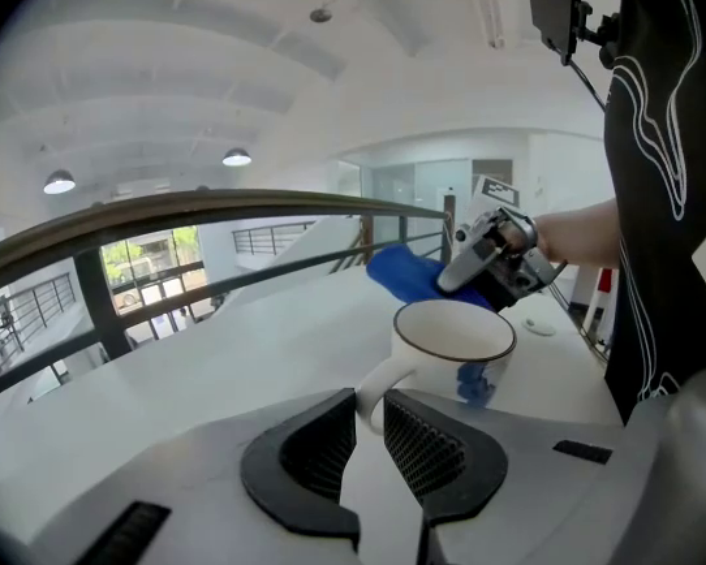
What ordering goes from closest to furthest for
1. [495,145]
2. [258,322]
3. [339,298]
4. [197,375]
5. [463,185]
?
[197,375] < [258,322] < [339,298] < [495,145] < [463,185]

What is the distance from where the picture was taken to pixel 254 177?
4.844 metres

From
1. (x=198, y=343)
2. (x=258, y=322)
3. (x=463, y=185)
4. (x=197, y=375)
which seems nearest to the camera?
(x=197, y=375)

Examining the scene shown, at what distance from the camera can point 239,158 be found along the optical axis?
3.211 m

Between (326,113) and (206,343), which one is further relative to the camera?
(326,113)

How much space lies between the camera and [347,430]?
84mm

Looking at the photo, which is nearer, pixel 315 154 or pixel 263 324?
pixel 263 324

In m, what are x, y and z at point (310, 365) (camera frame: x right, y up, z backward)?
(-0.054, -0.104, -0.235)

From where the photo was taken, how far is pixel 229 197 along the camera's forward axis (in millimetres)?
439

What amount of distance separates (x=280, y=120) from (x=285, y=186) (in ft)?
5.096

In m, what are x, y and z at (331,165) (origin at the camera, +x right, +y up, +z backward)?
(-0.483, 2.510, -3.942)

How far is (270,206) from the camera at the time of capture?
53.8 centimetres

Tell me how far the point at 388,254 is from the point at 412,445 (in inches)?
6.98

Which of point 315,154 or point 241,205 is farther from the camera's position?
point 315,154

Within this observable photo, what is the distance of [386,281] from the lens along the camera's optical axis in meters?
0.206

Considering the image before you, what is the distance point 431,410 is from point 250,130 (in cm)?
586.8

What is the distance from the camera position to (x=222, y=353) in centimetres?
24.7

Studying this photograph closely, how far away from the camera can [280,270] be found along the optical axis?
0.618m

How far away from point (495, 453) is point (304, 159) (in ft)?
15.544

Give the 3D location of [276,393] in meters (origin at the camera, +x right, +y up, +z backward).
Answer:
(-0.084, -0.119, -0.190)

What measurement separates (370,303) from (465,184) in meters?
4.499

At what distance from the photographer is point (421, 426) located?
65 millimetres

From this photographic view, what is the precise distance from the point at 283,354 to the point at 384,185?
16.699 ft
